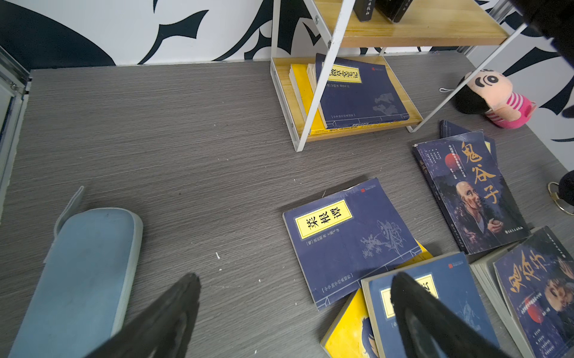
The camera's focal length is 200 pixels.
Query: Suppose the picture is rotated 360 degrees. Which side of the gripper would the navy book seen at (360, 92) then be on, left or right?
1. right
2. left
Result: 1
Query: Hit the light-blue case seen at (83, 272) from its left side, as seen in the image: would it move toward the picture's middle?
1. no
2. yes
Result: 2
